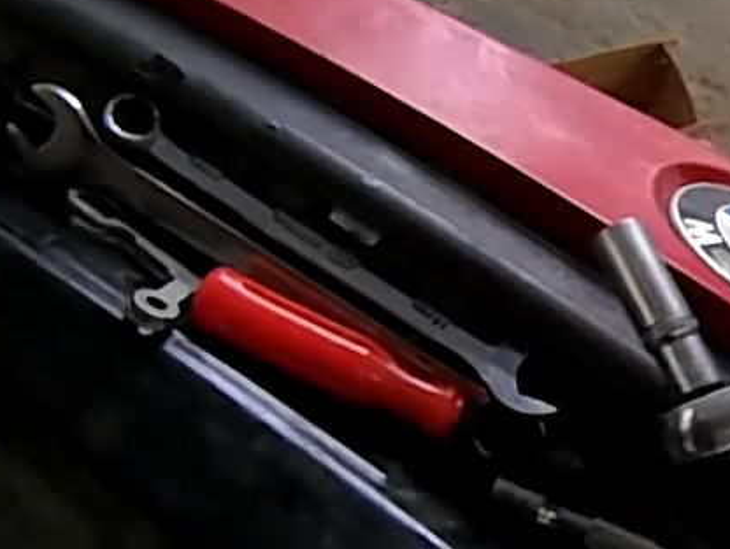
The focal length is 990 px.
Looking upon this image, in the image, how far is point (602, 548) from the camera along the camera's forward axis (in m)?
0.313

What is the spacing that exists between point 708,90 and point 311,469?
100.5cm

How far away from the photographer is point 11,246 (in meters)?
0.331

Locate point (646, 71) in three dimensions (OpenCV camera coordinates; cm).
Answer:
(29.4, -21.2, 104.4)

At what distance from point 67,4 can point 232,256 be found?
0.384 feet

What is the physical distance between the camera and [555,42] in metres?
1.184

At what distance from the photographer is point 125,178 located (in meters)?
0.356

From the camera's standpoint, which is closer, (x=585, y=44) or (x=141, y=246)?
(x=141, y=246)

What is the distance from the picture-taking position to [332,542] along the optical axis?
293 mm

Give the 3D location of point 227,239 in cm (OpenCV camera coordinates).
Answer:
(-4.9, -1.2, 34.9)

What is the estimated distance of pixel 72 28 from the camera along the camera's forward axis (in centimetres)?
36.7

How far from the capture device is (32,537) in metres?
0.315

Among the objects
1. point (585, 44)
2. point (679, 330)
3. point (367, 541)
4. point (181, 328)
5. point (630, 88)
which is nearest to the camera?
point (679, 330)

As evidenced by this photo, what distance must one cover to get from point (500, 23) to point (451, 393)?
37.87 inches

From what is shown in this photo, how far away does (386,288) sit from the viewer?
337 mm

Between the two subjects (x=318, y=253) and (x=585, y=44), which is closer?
(x=318, y=253)

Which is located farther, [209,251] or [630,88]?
[630,88]

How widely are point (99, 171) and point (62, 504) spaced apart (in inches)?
4.73

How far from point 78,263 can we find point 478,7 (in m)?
0.968

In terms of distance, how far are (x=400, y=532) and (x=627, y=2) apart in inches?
41.17

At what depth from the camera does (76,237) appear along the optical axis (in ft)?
1.143

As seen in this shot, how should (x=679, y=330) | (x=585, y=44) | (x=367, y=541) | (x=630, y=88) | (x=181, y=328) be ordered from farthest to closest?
(x=585, y=44)
(x=630, y=88)
(x=181, y=328)
(x=367, y=541)
(x=679, y=330)

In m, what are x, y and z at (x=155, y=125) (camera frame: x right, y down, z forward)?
(-0.076, -0.054, 0.357)
